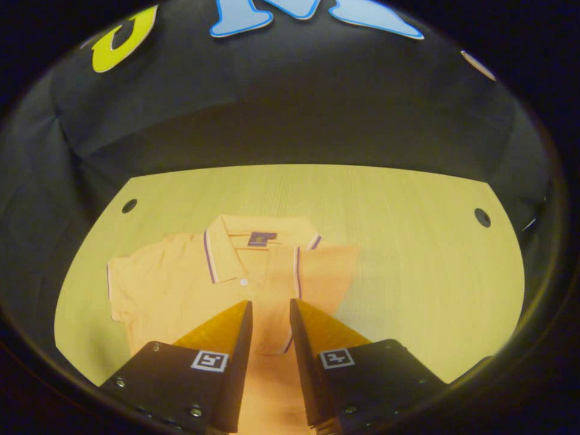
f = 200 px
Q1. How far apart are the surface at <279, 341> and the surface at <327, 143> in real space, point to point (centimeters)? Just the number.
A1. 40.3

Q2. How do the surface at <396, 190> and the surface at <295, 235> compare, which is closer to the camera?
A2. surface at <295, 235>

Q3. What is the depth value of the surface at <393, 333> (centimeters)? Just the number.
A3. 17.4

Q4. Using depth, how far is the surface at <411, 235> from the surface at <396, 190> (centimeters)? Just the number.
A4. 12.3

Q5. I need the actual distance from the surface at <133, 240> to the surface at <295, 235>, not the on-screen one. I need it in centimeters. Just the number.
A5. 33.5

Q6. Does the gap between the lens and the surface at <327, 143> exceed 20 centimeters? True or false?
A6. True.

